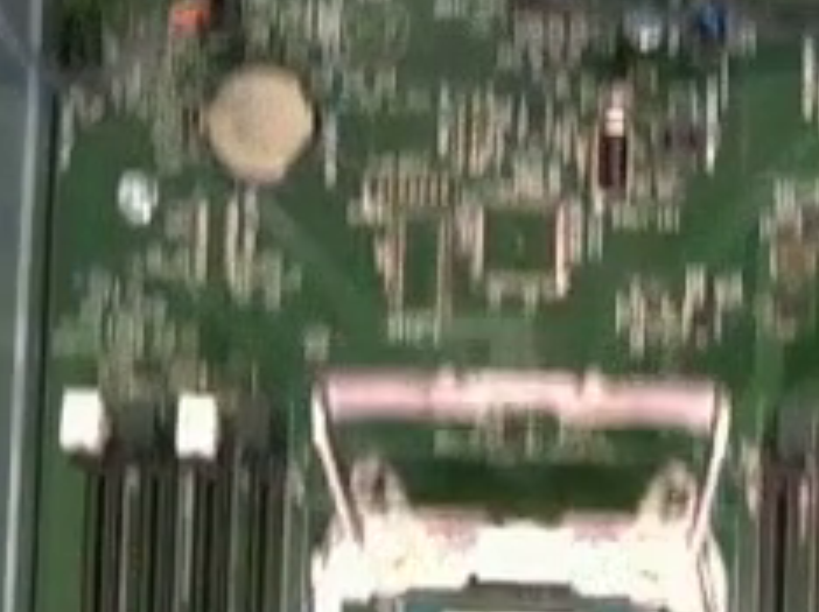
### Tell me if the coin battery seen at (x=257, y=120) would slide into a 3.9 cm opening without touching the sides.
Yes.

